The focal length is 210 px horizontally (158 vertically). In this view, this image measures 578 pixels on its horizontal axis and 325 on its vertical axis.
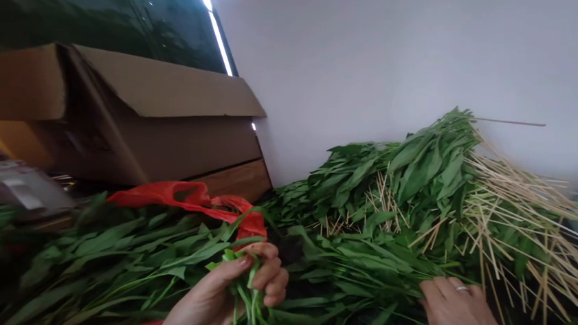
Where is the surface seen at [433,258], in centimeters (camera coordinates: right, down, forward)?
(26.9, 23.8, 32.3)

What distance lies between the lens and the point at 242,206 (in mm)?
362

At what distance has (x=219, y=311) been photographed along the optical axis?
183 millimetres

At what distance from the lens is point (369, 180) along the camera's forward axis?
56.3cm

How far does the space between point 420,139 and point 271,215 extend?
0.503 m

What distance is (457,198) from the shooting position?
0.331m

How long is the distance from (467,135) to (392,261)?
374mm

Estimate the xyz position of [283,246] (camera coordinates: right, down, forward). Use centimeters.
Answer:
(-1.7, 26.2, 49.7)

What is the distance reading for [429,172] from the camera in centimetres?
35.8

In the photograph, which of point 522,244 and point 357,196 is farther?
point 357,196

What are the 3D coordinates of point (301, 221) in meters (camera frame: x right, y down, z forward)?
(0.034, 0.224, 0.610)

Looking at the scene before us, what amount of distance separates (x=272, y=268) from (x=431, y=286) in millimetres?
222

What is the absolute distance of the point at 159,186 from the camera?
1.322ft

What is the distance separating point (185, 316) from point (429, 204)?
413 millimetres

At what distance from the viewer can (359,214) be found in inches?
20.46

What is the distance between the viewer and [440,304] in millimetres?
185

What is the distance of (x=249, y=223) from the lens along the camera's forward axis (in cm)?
32.7

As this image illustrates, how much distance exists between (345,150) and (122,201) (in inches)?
19.14

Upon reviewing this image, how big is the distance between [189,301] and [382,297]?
278mm
